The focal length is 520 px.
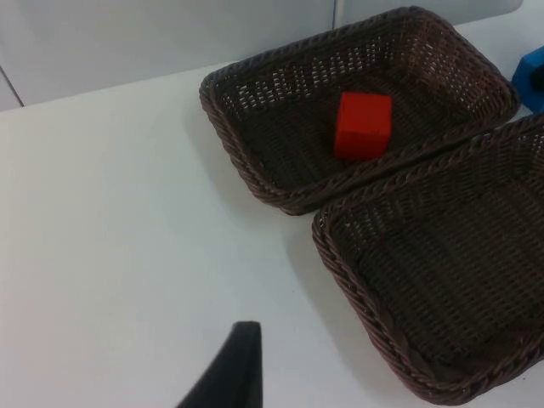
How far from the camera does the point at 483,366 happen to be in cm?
39.0

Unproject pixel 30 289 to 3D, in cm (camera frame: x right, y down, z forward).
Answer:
(-23.1, 7.1, 49.6)

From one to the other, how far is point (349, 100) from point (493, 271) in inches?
8.37

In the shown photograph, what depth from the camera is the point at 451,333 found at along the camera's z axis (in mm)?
445

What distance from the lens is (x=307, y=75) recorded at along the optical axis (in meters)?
0.59

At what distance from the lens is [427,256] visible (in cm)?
48.7

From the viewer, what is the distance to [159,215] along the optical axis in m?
0.54

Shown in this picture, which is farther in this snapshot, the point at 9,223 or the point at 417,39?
the point at 417,39

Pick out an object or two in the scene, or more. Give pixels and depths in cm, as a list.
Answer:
- blue cube (531, 78): 57.8 cm
- red cube (365, 125): 51.0 cm

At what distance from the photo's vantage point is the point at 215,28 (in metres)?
0.62

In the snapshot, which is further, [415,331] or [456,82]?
[456,82]

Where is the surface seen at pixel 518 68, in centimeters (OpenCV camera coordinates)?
(27.1, -16.3, 58.9)

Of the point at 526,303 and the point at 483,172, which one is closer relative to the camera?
the point at 526,303

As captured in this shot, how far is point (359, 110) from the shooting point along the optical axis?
1.704 feet

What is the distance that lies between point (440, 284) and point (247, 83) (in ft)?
0.94

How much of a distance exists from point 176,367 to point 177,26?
0.38m

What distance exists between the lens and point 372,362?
448mm

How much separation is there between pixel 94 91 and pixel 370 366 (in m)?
0.46
